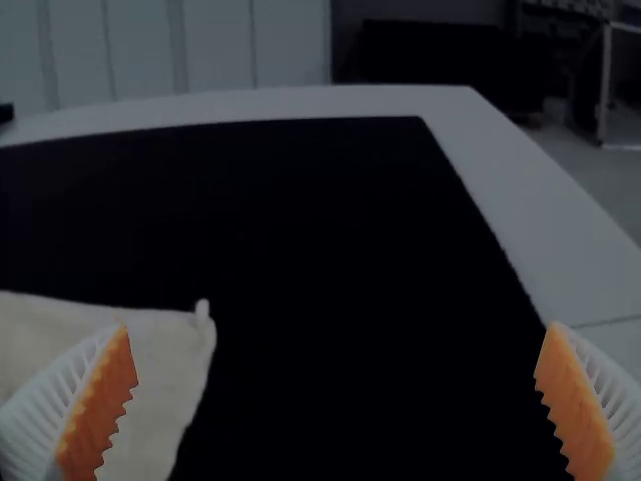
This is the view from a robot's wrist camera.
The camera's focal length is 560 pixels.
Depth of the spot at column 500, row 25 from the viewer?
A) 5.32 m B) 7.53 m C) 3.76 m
C

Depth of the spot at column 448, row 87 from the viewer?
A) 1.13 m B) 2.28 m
A

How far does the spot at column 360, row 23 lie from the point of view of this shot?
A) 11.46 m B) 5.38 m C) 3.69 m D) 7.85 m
C

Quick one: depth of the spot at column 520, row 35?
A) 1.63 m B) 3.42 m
B

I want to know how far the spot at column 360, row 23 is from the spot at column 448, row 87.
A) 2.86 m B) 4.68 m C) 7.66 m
A

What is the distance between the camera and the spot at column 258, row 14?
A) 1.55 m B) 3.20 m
B

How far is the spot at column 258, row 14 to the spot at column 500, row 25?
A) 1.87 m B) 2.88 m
A

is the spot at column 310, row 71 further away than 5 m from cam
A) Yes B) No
B

